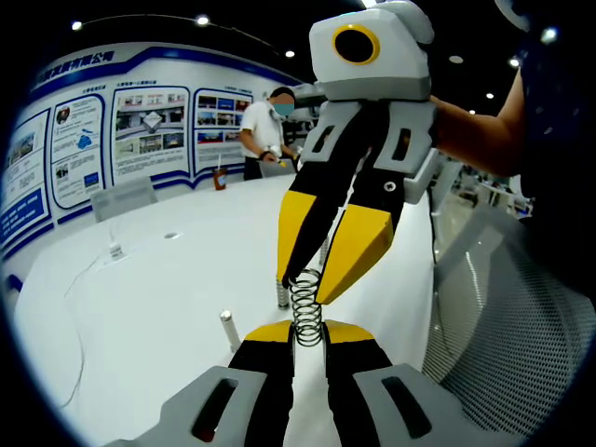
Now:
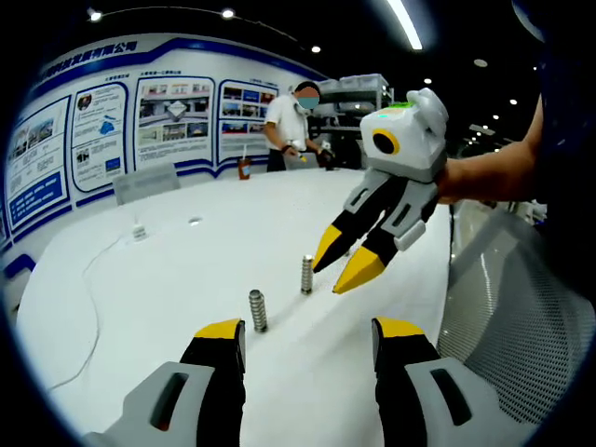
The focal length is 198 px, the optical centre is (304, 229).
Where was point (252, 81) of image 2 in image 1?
[227, 89]
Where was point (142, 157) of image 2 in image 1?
[120, 171]
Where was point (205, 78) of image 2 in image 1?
[180, 87]
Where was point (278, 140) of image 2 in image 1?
[255, 146]
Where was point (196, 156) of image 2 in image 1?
[172, 168]
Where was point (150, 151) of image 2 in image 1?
[127, 164]
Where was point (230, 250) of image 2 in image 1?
[205, 265]
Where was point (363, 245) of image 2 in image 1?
moved
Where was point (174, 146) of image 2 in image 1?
[151, 158]
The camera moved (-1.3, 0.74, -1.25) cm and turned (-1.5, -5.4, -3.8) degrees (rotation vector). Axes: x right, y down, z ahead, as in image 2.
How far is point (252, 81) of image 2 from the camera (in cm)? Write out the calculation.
In image 1: (227, 89)
Lens distortion: too large to triangulate
Estimated depth ≈ 203.1 cm
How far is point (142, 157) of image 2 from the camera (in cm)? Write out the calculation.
In image 1: (120, 171)
Lens distortion: too large to triangulate
Estimated depth ≈ 143.0 cm
